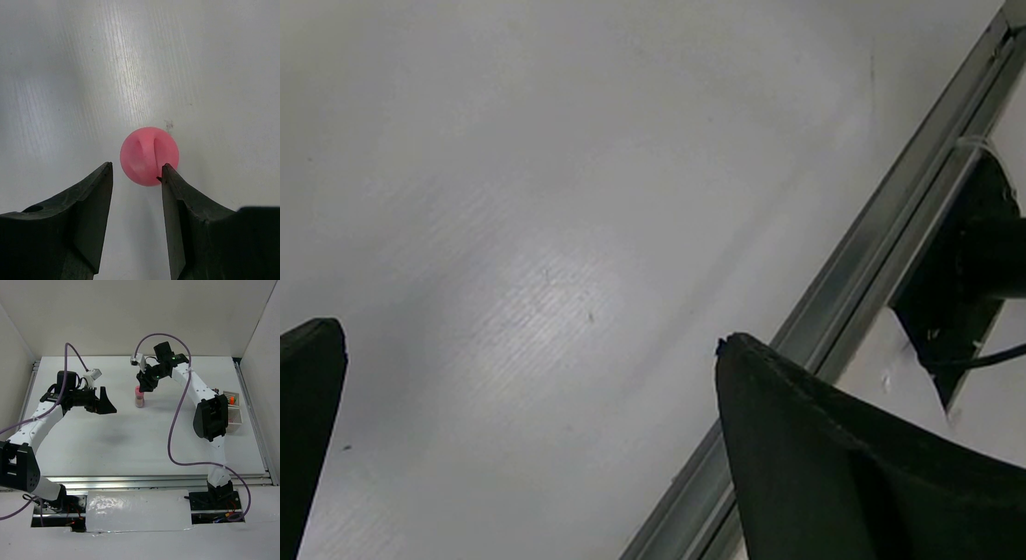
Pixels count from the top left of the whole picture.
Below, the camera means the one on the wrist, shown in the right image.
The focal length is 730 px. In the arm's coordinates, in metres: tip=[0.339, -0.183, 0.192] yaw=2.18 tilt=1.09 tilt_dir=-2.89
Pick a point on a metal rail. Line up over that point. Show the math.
Metal rail: at (834, 311)
Where the gripper would land: (300, 335)
Gap right in the image ≈ 0.362 m
Gap up in the image ≈ 0.017 m
Image right, in the arm's axes = (cos(yaw), sin(yaw)) = (cos(2.18), sin(2.18)) = (-0.572, 0.820)
Image up, in the arm's axes = (-sin(yaw), cos(yaw)) = (-0.820, -0.572)
Move = gap right × image right + gap up × image up = 0.362 × (-0.572, 0.820) + 0.017 × (-0.820, -0.572) = (-0.221, 0.287) m
New position = tip + move = (0.339, -0.183) + (-0.221, 0.287) = (0.118, 0.104) m
Length of the move = √((-0.221)² + 0.287²) = 0.362 m
Lined up to begin with (within 0.02 m)? 0.362 ≥ 0.02, so no
